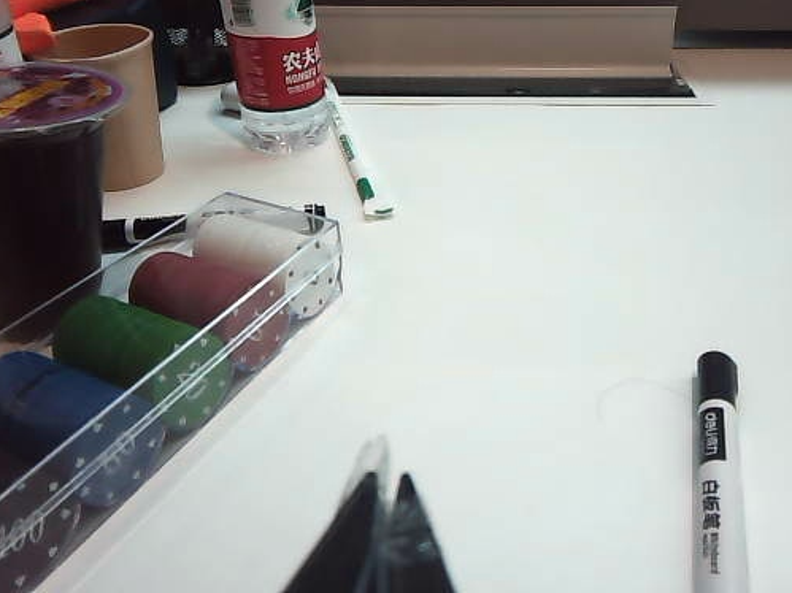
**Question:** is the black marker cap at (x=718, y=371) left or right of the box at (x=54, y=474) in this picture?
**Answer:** right

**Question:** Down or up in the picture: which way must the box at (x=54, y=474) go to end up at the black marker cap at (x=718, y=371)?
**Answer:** up

